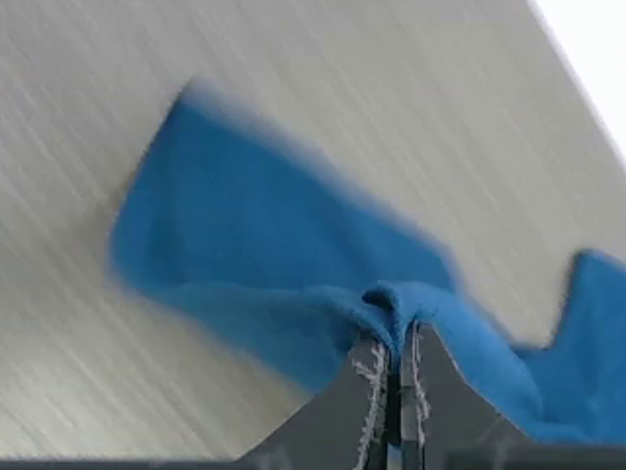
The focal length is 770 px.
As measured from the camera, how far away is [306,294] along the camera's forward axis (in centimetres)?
49.2

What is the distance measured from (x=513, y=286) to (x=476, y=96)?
160 millimetres

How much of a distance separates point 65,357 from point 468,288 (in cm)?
29.6

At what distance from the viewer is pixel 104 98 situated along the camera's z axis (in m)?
0.470

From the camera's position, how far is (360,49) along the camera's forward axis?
1.880ft

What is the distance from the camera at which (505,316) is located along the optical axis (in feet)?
1.972

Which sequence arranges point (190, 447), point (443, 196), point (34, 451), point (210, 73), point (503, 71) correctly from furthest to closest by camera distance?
point (503, 71)
point (443, 196)
point (210, 73)
point (190, 447)
point (34, 451)

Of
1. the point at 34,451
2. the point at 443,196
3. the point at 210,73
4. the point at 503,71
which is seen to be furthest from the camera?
the point at 503,71

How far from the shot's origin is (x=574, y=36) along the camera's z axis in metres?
0.687

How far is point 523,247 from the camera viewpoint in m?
0.624

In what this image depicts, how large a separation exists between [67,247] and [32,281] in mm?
26

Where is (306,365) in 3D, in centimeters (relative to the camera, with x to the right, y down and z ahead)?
(-0.3, 8.3, 49.2)

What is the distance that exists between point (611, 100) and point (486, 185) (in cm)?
18.5

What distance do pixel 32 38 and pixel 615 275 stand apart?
0.506 m

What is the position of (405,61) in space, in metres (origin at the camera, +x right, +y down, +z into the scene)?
(0.073, -0.134, 0.593)

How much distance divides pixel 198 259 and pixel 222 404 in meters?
0.088

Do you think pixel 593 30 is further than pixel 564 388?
Yes

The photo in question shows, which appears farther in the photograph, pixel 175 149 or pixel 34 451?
pixel 175 149

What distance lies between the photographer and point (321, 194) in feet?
1.732

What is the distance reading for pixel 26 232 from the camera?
17.17 inches

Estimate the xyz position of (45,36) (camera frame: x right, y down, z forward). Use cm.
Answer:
(-15.0, -11.3, 46.0)

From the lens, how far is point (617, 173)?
70.4 centimetres
